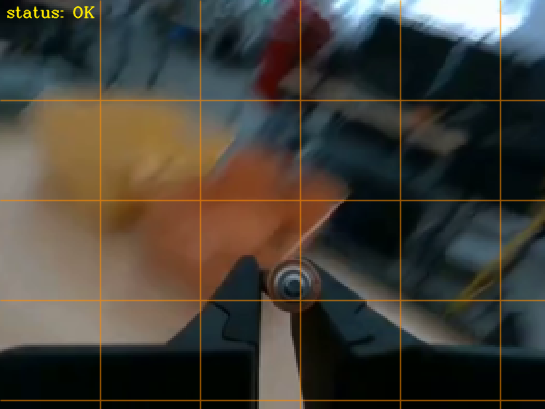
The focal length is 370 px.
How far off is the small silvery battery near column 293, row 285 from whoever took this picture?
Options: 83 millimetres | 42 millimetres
83 millimetres
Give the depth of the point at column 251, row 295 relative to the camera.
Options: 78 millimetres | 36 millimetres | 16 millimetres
78 millimetres
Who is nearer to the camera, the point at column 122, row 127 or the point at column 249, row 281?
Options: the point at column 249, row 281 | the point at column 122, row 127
the point at column 249, row 281
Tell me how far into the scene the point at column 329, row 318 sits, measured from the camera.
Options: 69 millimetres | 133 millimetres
69 millimetres
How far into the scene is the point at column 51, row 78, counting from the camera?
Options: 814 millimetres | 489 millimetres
489 millimetres
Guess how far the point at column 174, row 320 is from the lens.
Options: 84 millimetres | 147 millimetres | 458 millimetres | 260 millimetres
260 millimetres
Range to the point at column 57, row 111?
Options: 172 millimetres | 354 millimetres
354 millimetres
